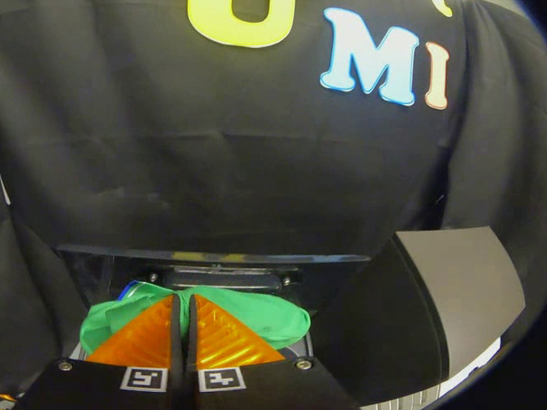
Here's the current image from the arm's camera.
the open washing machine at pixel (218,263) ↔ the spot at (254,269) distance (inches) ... 1.7
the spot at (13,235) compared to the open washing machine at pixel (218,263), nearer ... open washing machine at pixel (218,263)
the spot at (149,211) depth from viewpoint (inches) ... 27.8
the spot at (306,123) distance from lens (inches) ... 30.3
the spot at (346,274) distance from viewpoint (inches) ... 13.4
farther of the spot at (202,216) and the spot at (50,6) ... spot at (202,216)
